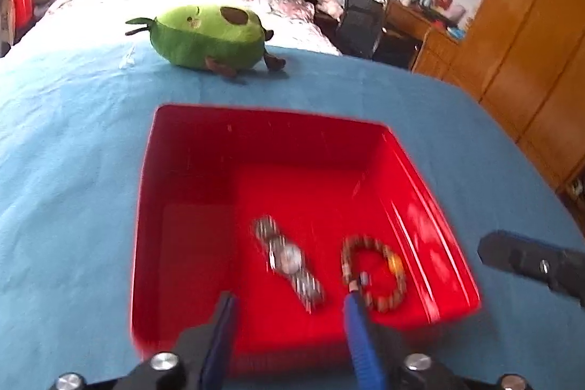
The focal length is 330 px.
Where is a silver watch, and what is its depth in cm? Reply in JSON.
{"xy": [285, 254], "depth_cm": 28.1}
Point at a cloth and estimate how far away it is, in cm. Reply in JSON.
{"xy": [26, 185], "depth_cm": 25.5}
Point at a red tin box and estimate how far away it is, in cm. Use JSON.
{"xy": [330, 177], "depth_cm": 37.4}
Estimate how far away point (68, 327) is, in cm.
19.5
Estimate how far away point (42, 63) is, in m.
0.402
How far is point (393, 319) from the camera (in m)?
0.271
